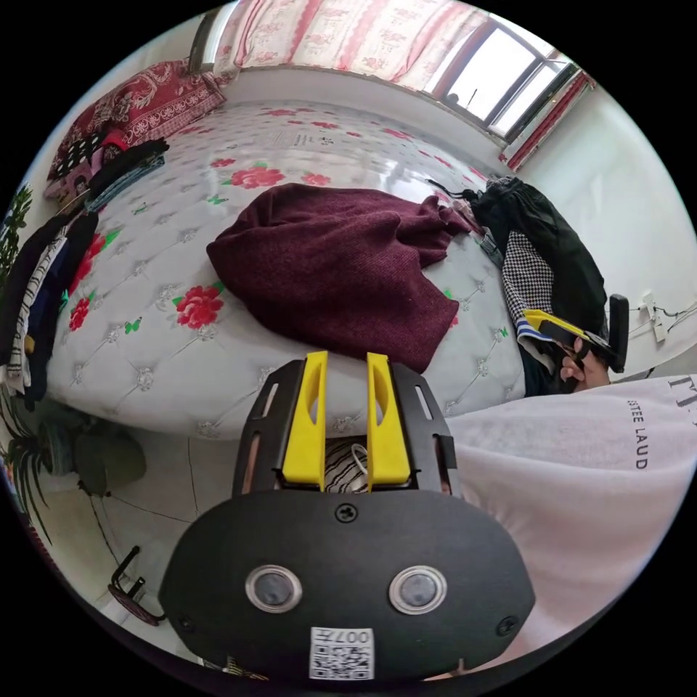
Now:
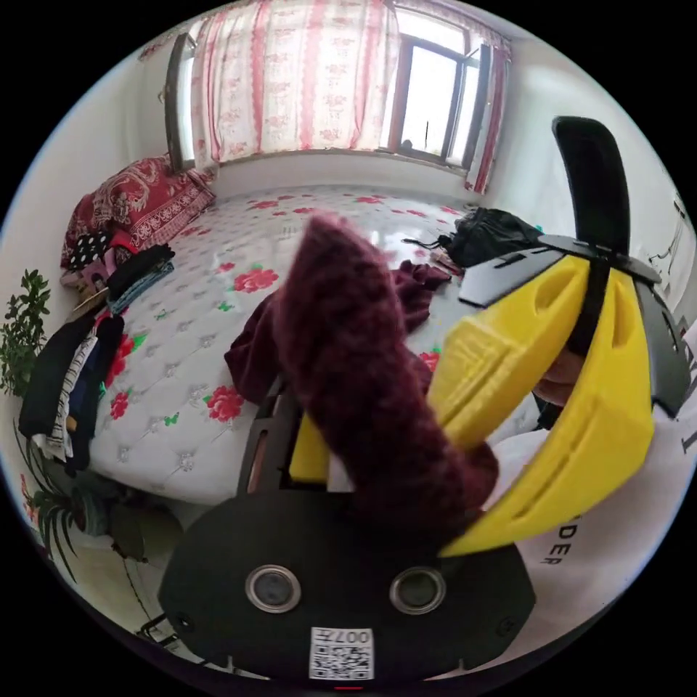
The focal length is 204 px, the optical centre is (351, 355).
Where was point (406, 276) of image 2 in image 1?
[432, 210]
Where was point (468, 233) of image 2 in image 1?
[500, 196]
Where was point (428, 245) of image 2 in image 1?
[451, 193]
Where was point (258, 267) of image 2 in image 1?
[262, 165]
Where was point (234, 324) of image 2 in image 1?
[224, 217]
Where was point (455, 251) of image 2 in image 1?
[480, 208]
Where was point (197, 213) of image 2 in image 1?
[202, 114]
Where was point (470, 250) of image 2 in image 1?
[497, 213]
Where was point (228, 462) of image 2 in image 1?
[194, 379]
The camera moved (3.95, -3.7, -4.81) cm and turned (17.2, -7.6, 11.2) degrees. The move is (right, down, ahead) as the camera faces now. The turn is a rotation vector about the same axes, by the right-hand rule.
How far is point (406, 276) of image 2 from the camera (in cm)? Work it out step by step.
Match in image 1: (432, 210)
Lens distortion: too large to triangulate
Depth ≈ 47.5 cm
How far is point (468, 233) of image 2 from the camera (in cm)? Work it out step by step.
Match in image 1: (500, 196)
Lens distortion: too large to triangulate
Depth ≈ 53.0 cm
